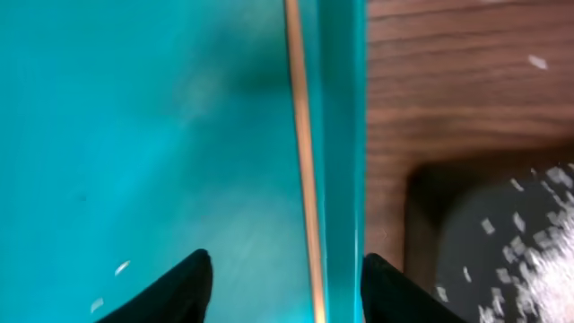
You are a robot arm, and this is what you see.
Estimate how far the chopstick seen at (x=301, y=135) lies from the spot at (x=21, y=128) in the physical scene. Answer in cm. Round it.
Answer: It's about 13 centimeters.
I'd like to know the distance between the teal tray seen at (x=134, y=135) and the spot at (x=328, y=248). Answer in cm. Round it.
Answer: Close to 11 centimeters.
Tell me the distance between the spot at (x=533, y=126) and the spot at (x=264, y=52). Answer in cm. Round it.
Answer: About 14 centimeters apart.
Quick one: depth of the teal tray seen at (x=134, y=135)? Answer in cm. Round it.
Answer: Roughly 13 centimeters.
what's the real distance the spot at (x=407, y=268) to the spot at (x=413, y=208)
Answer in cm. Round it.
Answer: Around 4 centimeters.
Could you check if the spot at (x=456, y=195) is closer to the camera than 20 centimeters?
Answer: Yes.
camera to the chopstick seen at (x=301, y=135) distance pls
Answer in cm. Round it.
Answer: It's 14 centimeters away.
